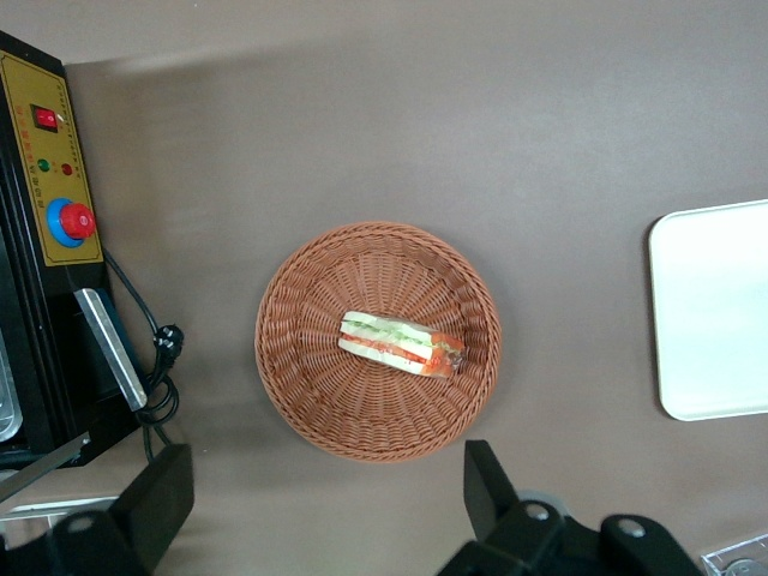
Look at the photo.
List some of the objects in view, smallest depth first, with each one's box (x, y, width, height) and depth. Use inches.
1. sandwich: [338, 311, 126, 67], 19.5 in
2. white tray: [649, 200, 119, 220], 22.4 in
3. brown wicker basket: [256, 222, 244, 240], 23.9 in
4. clear plastic container: [0, 497, 116, 53], 25.8 in

